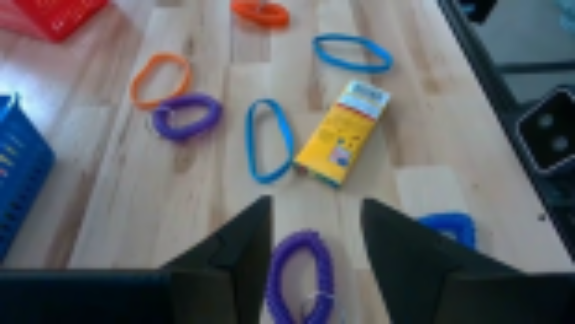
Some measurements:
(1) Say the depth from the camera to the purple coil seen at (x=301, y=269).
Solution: 179 mm
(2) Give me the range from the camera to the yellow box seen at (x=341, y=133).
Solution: 213 mm
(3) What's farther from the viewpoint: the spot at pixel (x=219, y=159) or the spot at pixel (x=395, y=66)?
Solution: the spot at pixel (x=395, y=66)
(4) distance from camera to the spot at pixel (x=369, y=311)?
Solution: 166 mm
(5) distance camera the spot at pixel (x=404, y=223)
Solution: 82 mm
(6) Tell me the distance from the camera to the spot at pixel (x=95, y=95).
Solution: 260 mm
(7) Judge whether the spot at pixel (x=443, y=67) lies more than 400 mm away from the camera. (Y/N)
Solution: N
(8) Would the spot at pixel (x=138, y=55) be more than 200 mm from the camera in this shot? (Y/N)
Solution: Y
